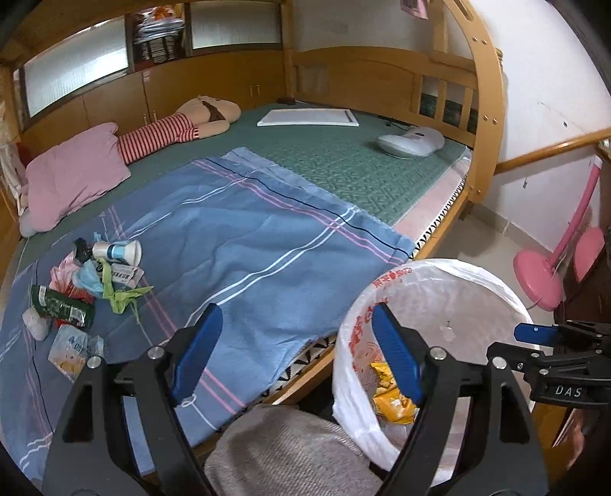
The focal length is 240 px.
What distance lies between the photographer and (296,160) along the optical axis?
2.254 feet

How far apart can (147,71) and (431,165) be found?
1554mm

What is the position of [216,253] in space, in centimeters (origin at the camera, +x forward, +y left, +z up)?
(39.4, 13.9, -1.4)

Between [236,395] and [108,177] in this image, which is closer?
[236,395]

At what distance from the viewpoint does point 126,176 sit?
723mm

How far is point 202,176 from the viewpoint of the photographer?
0.64 m

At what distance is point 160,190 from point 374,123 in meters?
1.05

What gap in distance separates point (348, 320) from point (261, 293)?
5.38 inches

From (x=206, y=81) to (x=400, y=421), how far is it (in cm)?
178.1

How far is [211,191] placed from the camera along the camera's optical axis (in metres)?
0.56

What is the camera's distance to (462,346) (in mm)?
301

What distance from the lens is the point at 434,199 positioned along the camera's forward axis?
1.758ft

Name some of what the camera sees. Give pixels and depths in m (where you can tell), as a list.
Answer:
- paper cup [118, 252]: 0.332 m
- pink pillow [73, 176]
- striped plush doll [180, 130]: 0.950 m
- green packet [61, 307]
- grey-clad knee [283, 450]
- bin [451, 267]: 0.277 m

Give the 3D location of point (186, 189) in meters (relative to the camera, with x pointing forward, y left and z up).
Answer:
(0.580, 0.298, 0.153)

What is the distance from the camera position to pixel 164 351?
0.220ft

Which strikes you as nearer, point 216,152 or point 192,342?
point 192,342

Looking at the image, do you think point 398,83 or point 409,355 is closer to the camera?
point 409,355

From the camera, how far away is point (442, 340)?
1.108 feet
